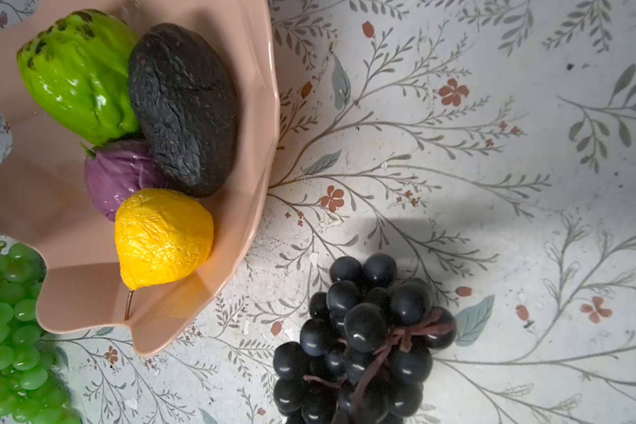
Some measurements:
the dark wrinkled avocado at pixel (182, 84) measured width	5.6 cm
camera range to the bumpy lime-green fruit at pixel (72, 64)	18.7 cm
